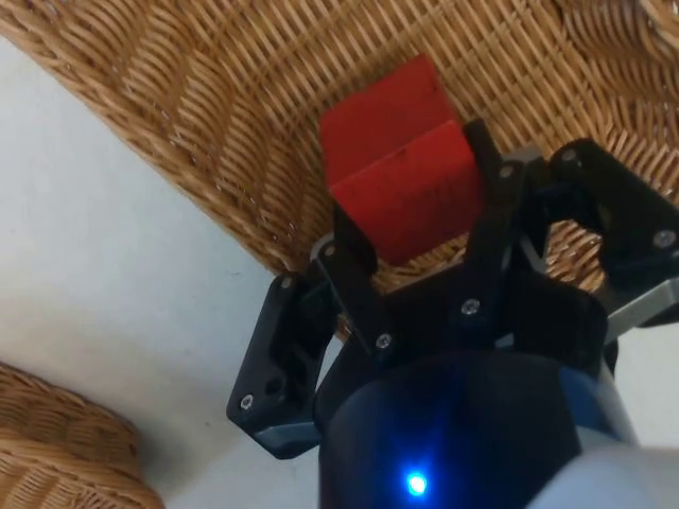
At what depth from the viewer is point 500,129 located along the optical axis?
0.303m

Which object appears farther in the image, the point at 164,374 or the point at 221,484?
the point at 221,484

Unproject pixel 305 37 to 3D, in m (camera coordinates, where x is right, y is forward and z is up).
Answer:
(-0.016, 0.277, 0.098)

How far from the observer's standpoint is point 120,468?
15.10 inches

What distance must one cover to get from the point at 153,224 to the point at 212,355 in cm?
10.3

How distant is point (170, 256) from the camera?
1.171 ft

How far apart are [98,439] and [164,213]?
158mm

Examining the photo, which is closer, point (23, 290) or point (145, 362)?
point (23, 290)

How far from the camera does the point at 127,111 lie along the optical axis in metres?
0.231

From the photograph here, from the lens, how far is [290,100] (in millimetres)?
291

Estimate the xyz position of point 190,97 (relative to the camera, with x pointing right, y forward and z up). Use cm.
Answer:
(-6.0, 25.9, 6.8)

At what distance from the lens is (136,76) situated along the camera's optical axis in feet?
0.785

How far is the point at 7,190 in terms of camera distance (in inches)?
12.90

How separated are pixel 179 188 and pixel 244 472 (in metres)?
0.300

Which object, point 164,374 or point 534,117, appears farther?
point 164,374

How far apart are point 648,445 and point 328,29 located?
0.390m

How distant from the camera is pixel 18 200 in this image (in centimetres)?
33.2
